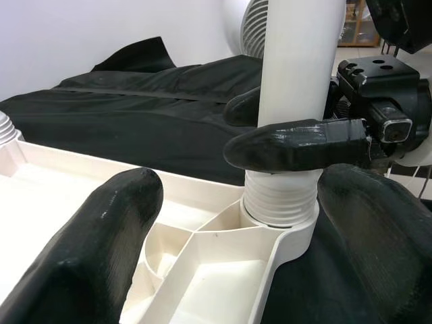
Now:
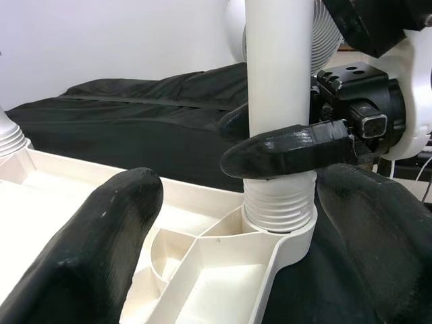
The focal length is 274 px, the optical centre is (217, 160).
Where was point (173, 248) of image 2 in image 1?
[168, 243]
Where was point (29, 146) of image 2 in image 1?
[19, 138]
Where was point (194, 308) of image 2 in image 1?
[191, 306]
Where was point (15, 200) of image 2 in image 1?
[3, 193]
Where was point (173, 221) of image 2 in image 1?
[169, 215]
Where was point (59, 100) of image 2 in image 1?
[51, 92]
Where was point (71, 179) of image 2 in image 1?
[63, 171]
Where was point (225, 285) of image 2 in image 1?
[222, 282]
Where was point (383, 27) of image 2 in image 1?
moved
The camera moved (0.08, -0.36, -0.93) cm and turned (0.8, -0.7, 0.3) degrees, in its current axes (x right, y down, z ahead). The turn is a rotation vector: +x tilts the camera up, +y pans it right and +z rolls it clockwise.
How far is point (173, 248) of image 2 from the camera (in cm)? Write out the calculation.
Match in image 1: (168, 243)
Lens distortion: small
With the camera's turn undone = (168, 243) rotated by (-0.8, 0.7, -0.3) degrees = (172, 247)
Parallax in x = 172 - 173 = -1 px, too small to triangulate
Estimated depth ~ 21.7 cm
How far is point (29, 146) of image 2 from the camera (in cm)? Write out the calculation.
Match in image 1: (19, 138)
Lens distortion: small
With the camera's turn undone = (19, 138) rotated by (-0.8, 0.7, -0.3) degrees = (24, 143)
Parallax in x = 24 - 29 = -5 px, too small to triangulate
Estimated depth ~ 30.3 cm
